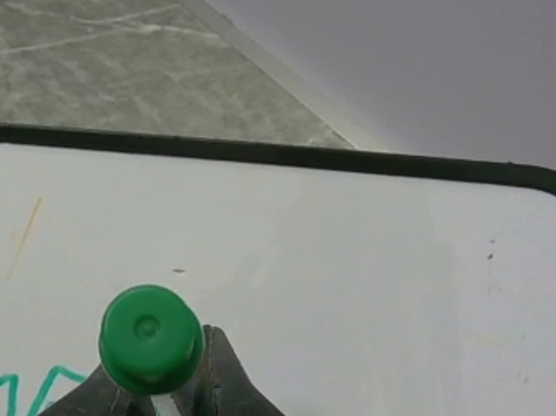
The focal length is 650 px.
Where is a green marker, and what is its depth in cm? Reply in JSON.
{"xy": [150, 338], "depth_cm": 9.5}
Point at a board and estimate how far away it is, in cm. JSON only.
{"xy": [370, 284], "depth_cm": 18.1}
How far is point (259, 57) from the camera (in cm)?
55.9
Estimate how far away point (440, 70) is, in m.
0.416
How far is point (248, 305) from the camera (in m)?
0.187
